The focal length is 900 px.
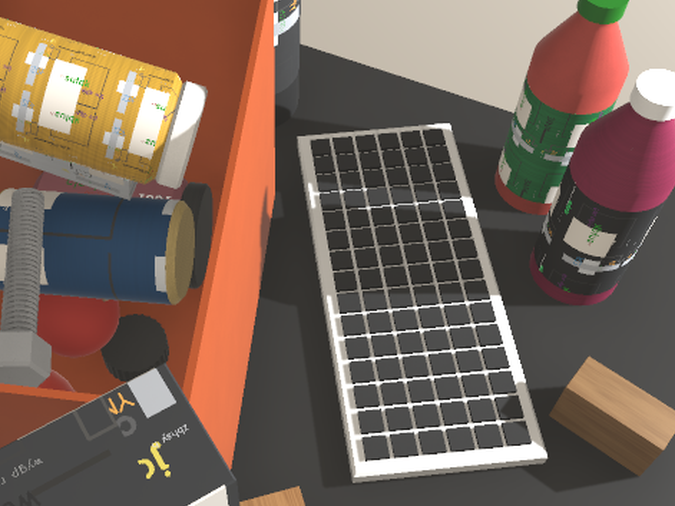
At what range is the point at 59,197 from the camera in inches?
21.53

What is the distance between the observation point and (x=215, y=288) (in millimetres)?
437

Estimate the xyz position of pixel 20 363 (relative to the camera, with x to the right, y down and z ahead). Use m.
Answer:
(-0.162, 0.057, 0.447)

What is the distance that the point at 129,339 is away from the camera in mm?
628

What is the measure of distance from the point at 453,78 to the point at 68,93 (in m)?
0.70

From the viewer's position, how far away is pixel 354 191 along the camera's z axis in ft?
2.36

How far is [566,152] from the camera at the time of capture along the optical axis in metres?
0.68

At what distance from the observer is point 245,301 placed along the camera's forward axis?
1.927 feet

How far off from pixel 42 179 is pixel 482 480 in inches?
14.49

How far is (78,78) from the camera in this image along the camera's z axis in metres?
0.48

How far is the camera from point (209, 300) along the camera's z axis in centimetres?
42.1

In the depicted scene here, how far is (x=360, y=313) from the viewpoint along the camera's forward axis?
25.96 inches

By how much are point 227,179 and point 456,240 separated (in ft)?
0.92

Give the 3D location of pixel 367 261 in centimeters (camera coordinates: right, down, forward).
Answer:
(2.2, 0.7, 68.2)

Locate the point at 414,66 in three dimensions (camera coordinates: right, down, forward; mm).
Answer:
(93, -226, 1111)

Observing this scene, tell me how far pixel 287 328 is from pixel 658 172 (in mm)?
272
